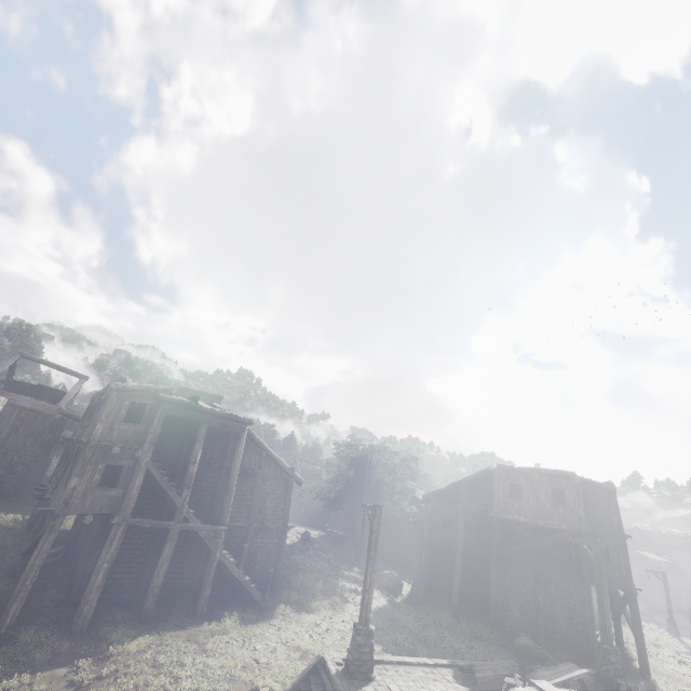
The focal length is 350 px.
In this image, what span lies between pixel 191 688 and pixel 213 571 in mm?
5953

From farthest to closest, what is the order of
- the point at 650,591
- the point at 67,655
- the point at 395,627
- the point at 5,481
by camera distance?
the point at 650,591 > the point at 5,481 > the point at 395,627 > the point at 67,655

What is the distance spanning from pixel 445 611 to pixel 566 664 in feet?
34.7

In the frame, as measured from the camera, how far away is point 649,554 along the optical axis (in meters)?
46.6

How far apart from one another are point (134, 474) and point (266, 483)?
27.2 ft

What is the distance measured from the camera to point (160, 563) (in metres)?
15.6

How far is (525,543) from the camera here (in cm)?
2159

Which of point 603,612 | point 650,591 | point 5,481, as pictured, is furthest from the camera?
point 650,591

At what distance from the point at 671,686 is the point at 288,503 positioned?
21730 mm

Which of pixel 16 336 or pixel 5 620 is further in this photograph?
pixel 16 336

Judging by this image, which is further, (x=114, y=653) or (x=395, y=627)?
(x=395, y=627)

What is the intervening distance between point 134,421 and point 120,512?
6.19 m

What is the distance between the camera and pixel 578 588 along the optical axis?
803 inches

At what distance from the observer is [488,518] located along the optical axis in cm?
2577

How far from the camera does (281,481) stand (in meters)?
22.7

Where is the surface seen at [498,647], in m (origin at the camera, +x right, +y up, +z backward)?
(8.32, -16.43, -18.81)

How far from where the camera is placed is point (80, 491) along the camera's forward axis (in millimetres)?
14391

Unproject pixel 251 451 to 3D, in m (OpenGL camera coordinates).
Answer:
(-5.95, -6.69, -21.75)

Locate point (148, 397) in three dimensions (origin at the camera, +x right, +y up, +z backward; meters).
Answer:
(-9.58, -2.55, -16.80)

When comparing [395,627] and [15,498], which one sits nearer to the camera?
[395,627]

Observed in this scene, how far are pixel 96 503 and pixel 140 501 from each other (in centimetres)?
298

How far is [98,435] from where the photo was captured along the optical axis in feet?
49.8

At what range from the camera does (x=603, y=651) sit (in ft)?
43.1
